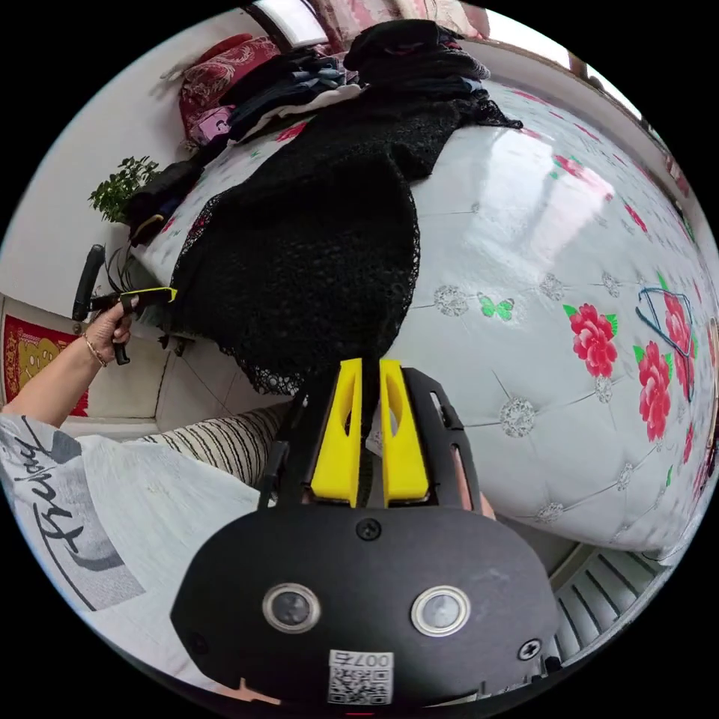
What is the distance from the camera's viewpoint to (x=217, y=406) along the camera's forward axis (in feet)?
4.119

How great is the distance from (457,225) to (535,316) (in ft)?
0.459

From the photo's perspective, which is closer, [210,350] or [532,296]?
[532,296]

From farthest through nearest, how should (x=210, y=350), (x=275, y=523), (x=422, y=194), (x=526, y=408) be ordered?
1. (x=210, y=350)
2. (x=422, y=194)
3. (x=526, y=408)
4. (x=275, y=523)

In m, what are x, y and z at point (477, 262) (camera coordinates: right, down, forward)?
(0.129, -0.113, 0.191)

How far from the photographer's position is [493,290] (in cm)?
18.1

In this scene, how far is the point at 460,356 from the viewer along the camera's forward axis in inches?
7.05

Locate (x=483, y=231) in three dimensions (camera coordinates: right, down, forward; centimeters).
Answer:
(15.0, -16.3, 19.5)

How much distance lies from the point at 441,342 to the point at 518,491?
16.5 centimetres

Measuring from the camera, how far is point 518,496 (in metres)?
0.141

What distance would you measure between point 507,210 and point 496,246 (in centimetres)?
7.9

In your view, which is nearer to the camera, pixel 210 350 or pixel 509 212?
pixel 509 212

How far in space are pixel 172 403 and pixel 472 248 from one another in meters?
2.281

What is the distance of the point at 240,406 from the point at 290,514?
1371 millimetres

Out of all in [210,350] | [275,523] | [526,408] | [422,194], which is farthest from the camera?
[210,350]

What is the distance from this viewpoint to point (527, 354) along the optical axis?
0.161 meters

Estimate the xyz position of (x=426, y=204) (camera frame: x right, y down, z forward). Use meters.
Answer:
(0.090, -0.215, 0.220)

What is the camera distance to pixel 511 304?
0.572ft

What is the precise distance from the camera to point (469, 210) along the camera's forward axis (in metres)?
0.203

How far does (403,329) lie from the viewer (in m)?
0.200

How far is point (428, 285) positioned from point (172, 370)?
2221 millimetres

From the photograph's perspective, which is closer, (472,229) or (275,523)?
(275,523)

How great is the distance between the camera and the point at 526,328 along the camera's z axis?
16.6 centimetres
